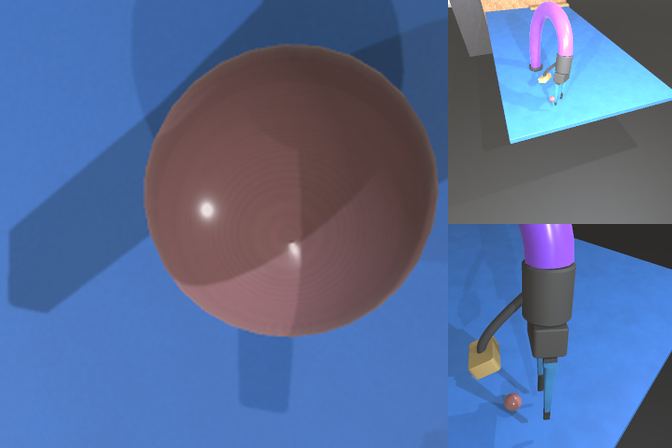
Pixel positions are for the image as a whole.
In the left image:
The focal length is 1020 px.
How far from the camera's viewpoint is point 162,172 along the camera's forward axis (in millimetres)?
106

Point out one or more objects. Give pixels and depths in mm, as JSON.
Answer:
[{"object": "ball", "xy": [291, 190], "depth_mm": 98}]

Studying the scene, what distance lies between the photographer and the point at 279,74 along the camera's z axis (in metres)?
0.10

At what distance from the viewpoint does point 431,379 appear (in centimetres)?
13.7

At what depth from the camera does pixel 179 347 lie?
138 millimetres

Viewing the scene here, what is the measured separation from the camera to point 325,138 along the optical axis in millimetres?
99
